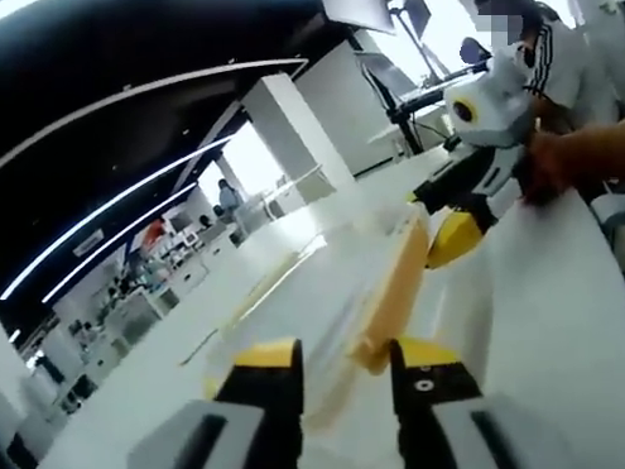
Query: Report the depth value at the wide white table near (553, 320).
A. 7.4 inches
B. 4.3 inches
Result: B. 4.3 inches
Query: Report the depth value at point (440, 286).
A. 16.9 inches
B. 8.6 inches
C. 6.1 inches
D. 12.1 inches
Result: B. 8.6 inches
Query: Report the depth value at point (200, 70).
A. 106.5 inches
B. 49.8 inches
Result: A. 106.5 inches
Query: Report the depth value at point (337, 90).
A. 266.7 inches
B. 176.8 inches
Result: B. 176.8 inches
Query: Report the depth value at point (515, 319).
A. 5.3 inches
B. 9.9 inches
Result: A. 5.3 inches
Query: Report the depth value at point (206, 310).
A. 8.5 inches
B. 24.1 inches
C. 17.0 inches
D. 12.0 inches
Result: B. 24.1 inches
